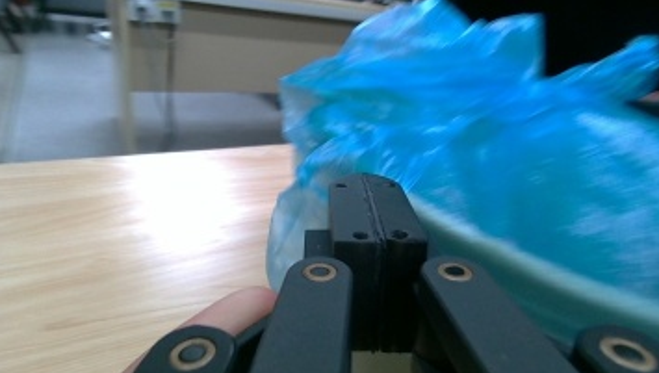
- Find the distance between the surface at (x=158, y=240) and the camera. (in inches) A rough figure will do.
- 15 inches
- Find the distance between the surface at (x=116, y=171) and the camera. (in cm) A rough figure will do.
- 46 centimeters
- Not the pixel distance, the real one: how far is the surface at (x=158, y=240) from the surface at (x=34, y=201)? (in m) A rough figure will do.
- 0.13 meters
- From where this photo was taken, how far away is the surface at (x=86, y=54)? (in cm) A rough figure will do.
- 280 centimeters
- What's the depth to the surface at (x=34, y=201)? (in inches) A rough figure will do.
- 15 inches
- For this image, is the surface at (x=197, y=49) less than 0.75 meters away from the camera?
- nope
